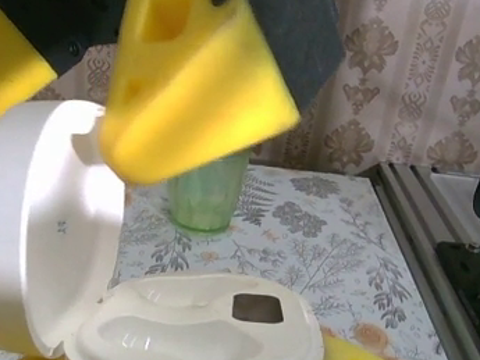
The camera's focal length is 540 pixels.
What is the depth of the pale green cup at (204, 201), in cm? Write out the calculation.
Actual size ≈ 8.3 cm
Edges: (168, 215), (242, 187)
Size in pixels = √((242 − 168)² + (215 − 187)²) = 79 px
Distance = focal length × actual size / size in pixels = 540 × 8.3 / 79 = 56.7 cm
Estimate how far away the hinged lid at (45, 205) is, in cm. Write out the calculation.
Actual size ≈ 3.8 cm
Edges: (29, 355), (57, 102)
Size in pixels = √((57 − 29)² + (355 − 102)²) = 255 px
Distance = focal length × actual size / size in pixels = 540 × 3.8 / 255 = 8.0 cm
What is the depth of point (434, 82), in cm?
69.9
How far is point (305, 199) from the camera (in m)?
0.638
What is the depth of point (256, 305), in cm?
8.9
